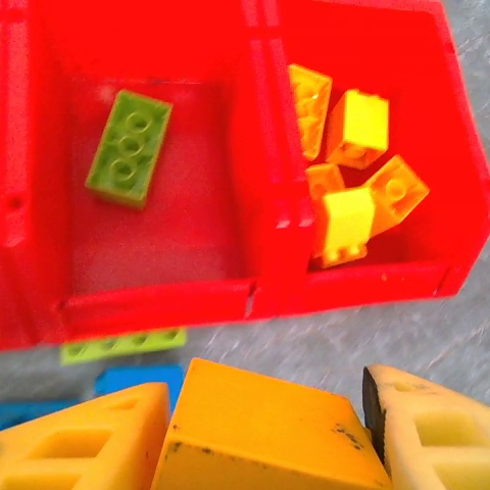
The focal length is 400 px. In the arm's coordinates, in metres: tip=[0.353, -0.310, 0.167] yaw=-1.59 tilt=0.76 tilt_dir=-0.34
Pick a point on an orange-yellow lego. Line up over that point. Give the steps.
Orange-yellow lego: pixel (265, 424)
Spot straight below the gripper: (265, 394)
Offset right in the picture ≈ -0.007 m
Offset up in the picture ≈ -0.003 m
Picture right, in the arm's axes = (cos(yaw), sin(yaw)) = (cos(-1.59), sin(-1.59)) = (-0.019, -1.000)
Picture up, in the arm's axes = (-sin(yaw), cos(yaw)) = (1.000, -0.019)
Move = offset right × picture right + offset up × picture up = -0.007 × (-0.019, -1.000) + (-0.003) × (1.000, -0.019) = (-0.003, 0.007) m
Goal = tip + move = (0.353, -0.310) + (-0.003, 0.007) = (0.350, -0.303) m
Length of the move = √((-0.003)² + 0.007²) = 0.008 m
Already lined up (within 0.02 m)? 0.008 < 0.02, so yes
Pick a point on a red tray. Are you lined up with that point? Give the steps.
Red tray: pixel (347, 291)
Spot straight below the gripper: (265, 394)
Offset right in the picture ≈ 0.079 m
Offset up in the picture ≈ 0.043 m
Picture right, in the arm's axes = (cos(yaw), sin(yaw)) = (cos(-1.59), sin(-1.59)) = (-0.019, -1.000)
Picture up, in the arm's axes = (-sin(yaw), cos(yaw)) = (1.000, -0.019)
Move = offset right × picture right + offset up × picture up = 0.079 × (-0.019, -1.000) + 0.043 × (1.000, -0.019) = (0.041, -0.080) m
Goal = tip + move = (0.353, -0.310) + (0.041, -0.080) = (0.394, -0.390) m
Length of the move = √(0.041² + (-0.080)²) = 0.090 m
Lined up (within 0.02 m)? 0.090 ≥ 0.02, so no
